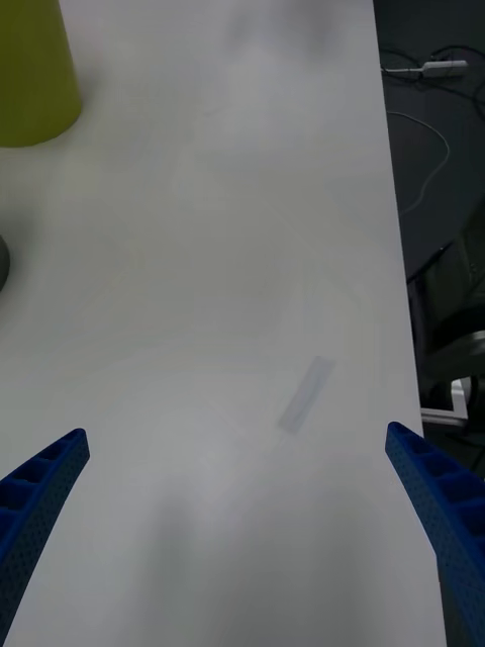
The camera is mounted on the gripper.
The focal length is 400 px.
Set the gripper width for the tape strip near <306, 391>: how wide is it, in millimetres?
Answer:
I'd put it at 19 mm.
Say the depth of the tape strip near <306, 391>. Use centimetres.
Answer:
About 37.4 cm from the camera.
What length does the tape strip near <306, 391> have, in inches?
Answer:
3.3 in or so.
